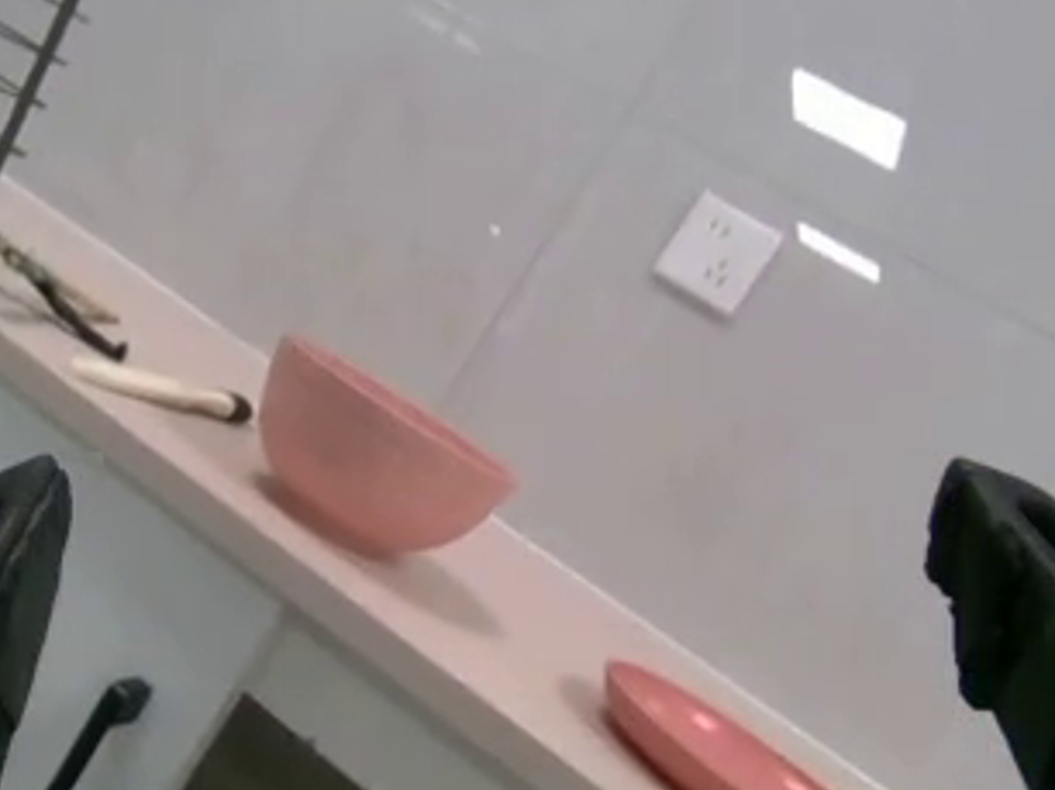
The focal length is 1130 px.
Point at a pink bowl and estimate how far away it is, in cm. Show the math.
Location: (384, 474)
Endpoints: (263, 403), (465, 529)
Span in the image = √((465 - 263)² + (529 - 403)²) = 238 px
Actual span ≈ 11.9 cm
Distance from the camera = focal length · actual span / span in the image = 1130 · 11.9 / 238 = 56.5 cm
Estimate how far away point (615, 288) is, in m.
1.046
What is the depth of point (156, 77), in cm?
123.6
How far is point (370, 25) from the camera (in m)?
1.149
